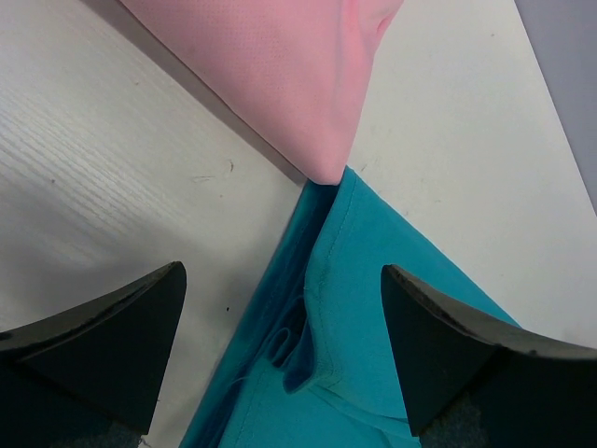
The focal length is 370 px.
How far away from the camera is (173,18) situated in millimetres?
131

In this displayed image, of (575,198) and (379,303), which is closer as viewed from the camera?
(379,303)

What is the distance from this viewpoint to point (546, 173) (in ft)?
1.272

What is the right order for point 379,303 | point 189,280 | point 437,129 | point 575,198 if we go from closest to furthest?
point 189,280 → point 379,303 → point 437,129 → point 575,198

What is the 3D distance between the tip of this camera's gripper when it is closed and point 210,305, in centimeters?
4.8

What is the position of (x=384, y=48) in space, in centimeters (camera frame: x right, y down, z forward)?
(5.7, -11.6, 23.4)

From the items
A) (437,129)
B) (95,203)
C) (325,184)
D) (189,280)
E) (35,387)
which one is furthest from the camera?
(437,129)

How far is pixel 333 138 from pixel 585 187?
45.0 cm

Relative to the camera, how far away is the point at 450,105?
0.279 m

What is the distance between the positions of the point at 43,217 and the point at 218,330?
0.290ft

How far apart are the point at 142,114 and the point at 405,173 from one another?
6.76 inches

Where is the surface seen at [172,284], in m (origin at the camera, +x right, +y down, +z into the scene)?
(-0.045, 0.020, 0.131)

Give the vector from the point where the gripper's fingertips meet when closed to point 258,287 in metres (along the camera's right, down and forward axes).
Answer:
(-0.014, 0.014, 0.039)

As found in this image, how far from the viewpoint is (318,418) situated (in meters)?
0.213

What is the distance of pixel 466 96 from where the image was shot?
0.959 ft

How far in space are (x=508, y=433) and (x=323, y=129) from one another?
0.445 feet

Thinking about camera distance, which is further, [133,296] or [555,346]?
[133,296]

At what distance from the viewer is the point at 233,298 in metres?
0.181

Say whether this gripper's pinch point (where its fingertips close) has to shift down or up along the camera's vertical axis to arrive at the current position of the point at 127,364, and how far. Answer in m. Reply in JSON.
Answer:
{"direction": "down", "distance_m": 0.020}

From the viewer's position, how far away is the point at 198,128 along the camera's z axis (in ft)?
0.546

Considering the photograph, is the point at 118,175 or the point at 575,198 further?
the point at 575,198

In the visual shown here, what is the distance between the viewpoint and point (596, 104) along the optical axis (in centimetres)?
36.9

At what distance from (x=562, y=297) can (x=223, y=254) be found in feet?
1.442

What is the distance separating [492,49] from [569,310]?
33.5 cm

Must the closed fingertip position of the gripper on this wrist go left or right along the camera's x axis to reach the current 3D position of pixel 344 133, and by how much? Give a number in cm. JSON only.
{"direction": "right", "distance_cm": 2.9}

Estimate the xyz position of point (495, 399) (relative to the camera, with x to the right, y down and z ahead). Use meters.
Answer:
(0.035, 0.030, 0.064)

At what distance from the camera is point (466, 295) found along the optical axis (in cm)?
29.5
